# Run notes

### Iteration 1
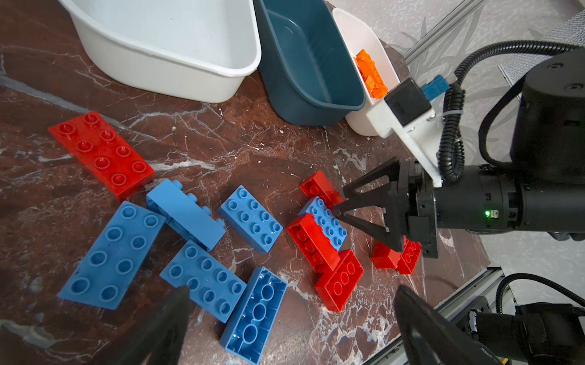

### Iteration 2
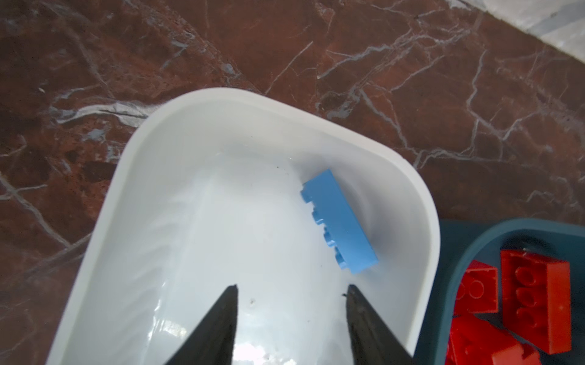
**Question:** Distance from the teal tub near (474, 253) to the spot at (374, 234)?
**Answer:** Around 2.2 inches

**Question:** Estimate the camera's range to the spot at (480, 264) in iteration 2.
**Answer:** Around 6.5 inches

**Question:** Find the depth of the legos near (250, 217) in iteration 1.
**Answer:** Around 8.0 inches

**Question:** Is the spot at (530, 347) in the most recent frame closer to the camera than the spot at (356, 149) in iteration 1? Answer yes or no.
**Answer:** Yes

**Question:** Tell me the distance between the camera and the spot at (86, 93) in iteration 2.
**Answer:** Around 6.0 inches

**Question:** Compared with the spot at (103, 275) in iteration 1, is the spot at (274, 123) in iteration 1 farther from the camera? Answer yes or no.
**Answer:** Yes

